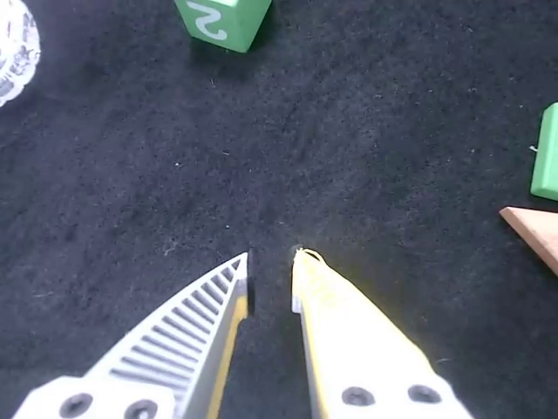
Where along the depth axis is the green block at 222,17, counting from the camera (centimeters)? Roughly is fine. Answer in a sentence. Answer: The depth of the green block at 222,17 is 15 centimeters.
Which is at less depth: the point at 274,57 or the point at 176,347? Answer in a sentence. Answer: Between the point at 176,347 and the point at 274,57, the nearer to the camera turns out to be the point at 176,347.
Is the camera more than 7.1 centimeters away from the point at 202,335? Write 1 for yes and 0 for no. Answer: 1
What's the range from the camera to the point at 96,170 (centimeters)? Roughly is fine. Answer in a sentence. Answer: The depth of the point at 96,170 is 16 centimeters.
